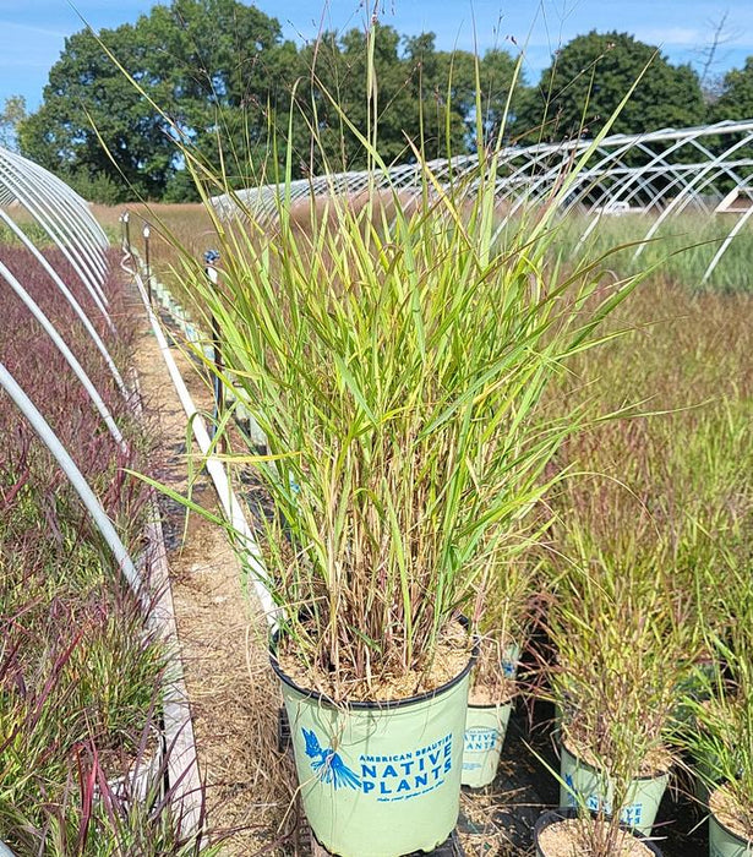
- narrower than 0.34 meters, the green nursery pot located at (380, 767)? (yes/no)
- yes
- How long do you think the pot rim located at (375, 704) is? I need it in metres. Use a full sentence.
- In real life, the pot rim located at (375, 704) is about 0.26 meters long.
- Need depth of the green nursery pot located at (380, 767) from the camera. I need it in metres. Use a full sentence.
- Measured from the camera, the green nursery pot located at (380, 767) is 1.39 meters away.
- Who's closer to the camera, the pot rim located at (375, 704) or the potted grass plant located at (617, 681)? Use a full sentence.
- The nearer to the camera, of the pot rim located at (375, 704) and the potted grass plant located at (617, 681), is the pot rim.
